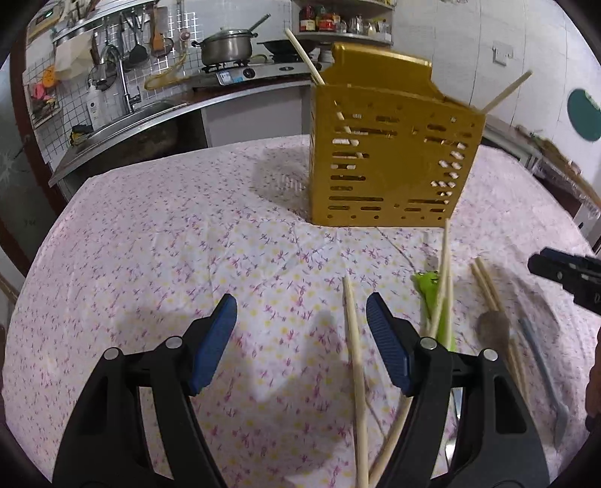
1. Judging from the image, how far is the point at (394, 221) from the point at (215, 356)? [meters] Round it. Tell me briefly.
The point at (394, 221) and the point at (215, 356) sit about 0.20 m from each other.
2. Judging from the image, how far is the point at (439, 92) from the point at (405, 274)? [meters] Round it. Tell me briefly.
The point at (439, 92) and the point at (405, 274) sit about 0.20 m from each other.
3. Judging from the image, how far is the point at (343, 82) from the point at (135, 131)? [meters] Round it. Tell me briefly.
The point at (343, 82) and the point at (135, 131) sit about 0.71 m from each other.
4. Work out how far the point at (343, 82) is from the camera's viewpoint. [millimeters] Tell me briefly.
Seen from the camera, the point at (343, 82) lies at a depth of 183 mm.
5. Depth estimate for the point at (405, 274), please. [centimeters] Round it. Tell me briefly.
From the viewpoint of this photo, the point at (405, 274) is 18 cm away.
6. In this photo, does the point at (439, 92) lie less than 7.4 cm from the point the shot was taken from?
nope
